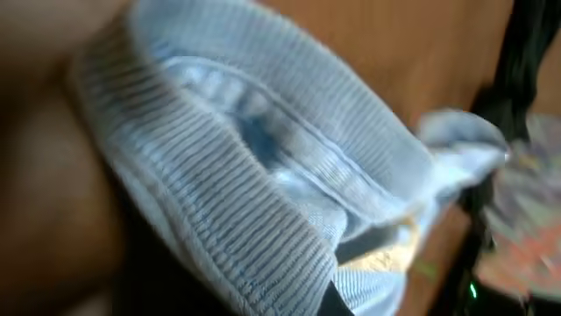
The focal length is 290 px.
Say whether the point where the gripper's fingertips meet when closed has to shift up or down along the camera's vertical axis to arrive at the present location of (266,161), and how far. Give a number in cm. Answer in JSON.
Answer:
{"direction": "up", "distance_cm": 3.3}

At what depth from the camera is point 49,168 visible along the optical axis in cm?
6.1

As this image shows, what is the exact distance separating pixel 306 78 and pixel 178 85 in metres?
0.041

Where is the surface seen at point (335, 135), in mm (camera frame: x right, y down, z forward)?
(19, -8, 100)

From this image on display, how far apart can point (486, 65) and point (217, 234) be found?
372 mm

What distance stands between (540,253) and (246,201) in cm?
121.2

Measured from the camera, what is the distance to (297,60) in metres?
0.089

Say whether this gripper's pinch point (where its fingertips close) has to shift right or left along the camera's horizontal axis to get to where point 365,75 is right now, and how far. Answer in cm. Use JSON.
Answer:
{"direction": "right", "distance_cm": 4.2}

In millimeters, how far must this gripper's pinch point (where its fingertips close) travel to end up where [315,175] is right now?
31

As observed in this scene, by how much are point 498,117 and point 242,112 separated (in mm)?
413

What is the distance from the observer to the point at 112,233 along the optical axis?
7.3 centimetres

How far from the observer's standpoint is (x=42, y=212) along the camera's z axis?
6.2cm

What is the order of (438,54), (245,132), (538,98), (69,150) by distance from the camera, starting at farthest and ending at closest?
(538,98)
(438,54)
(245,132)
(69,150)

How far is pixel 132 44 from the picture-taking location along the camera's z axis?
64 millimetres

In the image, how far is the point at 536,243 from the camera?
89.0 centimetres

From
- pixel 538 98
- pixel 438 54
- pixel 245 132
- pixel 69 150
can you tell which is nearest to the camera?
pixel 69 150

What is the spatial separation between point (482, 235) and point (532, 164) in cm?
49.4

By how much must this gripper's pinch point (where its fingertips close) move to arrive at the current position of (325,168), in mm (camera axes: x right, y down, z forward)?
(17, -30, 7)

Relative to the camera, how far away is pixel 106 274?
0.074 metres

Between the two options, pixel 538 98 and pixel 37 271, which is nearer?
pixel 37 271

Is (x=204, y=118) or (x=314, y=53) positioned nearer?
(x=204, y=118)

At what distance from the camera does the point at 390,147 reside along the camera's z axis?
0.111m

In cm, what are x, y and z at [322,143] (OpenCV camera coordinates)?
(1.4, -0.5, 9.9)

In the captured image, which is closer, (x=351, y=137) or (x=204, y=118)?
(x=204, y=118)

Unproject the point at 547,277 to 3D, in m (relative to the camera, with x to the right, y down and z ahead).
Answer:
(0.879, 0.393, 0.933)

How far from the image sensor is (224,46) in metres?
0.078

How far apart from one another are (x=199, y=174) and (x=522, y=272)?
1.315m
